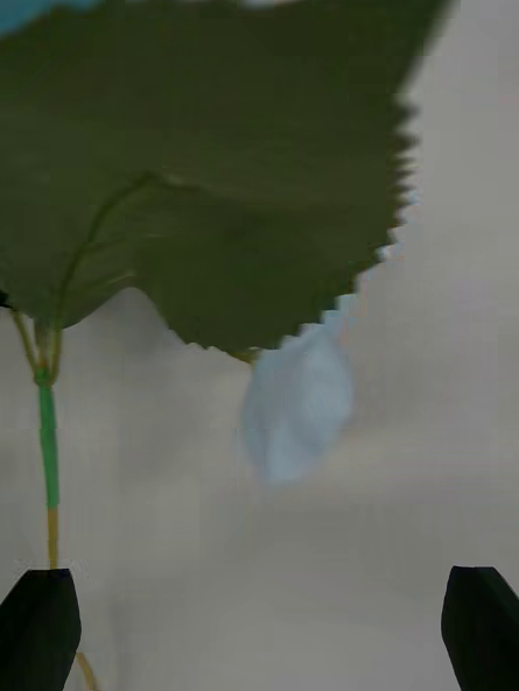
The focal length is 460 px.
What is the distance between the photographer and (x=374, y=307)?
0.562ft

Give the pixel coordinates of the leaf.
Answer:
(186, 167)

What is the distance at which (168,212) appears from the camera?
0.090 meters

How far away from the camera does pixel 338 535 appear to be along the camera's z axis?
192 mm

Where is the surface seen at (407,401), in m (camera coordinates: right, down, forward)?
(0.058, 0.022, 0.181)

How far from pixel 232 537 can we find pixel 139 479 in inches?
1.81

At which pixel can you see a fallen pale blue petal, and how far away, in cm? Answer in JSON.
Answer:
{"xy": [296, 408], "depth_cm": 8.9}

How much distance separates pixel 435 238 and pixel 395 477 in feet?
0.313

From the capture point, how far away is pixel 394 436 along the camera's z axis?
0.184 meters

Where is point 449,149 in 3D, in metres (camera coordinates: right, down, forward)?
(0.066, -0.068, 0.161)

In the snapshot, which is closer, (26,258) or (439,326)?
(26,258)

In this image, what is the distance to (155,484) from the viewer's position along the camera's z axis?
0.586ft

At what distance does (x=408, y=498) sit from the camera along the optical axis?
7.50 inches

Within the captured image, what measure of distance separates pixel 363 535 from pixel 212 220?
0.515ft

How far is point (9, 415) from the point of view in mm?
167

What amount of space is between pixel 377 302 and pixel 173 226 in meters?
0.099

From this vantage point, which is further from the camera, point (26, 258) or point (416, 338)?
point (416, 338)

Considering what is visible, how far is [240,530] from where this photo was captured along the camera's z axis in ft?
0.612
